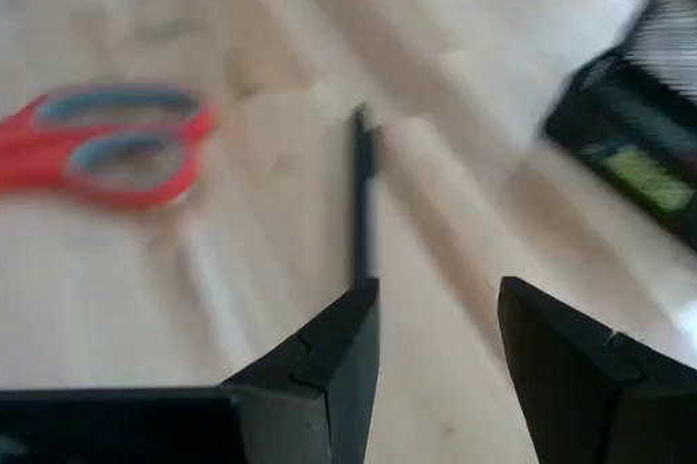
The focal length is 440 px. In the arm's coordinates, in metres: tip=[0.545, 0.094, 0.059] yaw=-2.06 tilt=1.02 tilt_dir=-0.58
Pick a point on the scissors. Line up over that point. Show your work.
Scissors: pixel (59, 146)
Where the gripper would land: (408, 375)
Error right in the picture ≈ -0.143 m
Error up in the picture ≈ 0.075 m
Picture right, in the arm's axes = (cos(yaw), sin(yaw)) = (cos(-2.06), sin(-2.06)) = (-0.470, -0.883)
Picture up, in the arm's axes = (-sin(yaw), cos(yaw)) = (0.883, -0.470)
Move = error right · picture right + error up · picture up = -0.143 · (-0.470, -0.883) + 0.075 · (0.883, -0.470) = (0.133, 0.091) m
Goal = tip + move = (0.545, 0.094) + (0.133, 0.091) = (0.678, 0.185) m
Distance to move = √(0.133² + 0.091²) = 0.161 m
Lined up before moving (within 0.02 m)? 0.161 ≥ 0.02, so no
